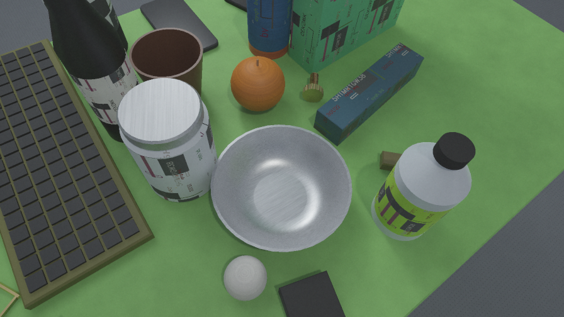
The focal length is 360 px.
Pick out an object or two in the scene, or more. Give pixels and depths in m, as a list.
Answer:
- bolt (313, 89): 0.477 m
- keyboard (57, 181): 0.403 m
- cup (169, 56): 0.480 m
- bowl (281, 188): 0.425 m

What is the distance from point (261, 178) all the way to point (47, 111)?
0.936 ft

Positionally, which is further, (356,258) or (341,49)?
(341,49)

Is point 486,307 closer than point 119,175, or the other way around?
point 119,175

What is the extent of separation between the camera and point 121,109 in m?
0.33

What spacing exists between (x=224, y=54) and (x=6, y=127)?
0.968 ft

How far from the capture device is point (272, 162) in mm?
439

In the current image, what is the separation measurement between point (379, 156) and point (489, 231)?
0.15 metres

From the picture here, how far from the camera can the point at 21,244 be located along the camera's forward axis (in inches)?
14.38

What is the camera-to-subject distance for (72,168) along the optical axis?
1.350ft

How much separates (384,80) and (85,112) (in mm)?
390

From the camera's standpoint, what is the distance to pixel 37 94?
0.47 meters

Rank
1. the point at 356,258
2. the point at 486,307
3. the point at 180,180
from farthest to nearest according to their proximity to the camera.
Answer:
the point at 486,307 > the point at 356,258 > the point at 180,180

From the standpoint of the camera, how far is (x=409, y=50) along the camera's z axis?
19.98 inches

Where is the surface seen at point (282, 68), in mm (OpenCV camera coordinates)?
(1, -133, 530)

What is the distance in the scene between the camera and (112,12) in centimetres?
48.4

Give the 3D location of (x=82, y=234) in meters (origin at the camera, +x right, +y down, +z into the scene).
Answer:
(-0.208, 0.080, 0.373)

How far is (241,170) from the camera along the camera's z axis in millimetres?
424
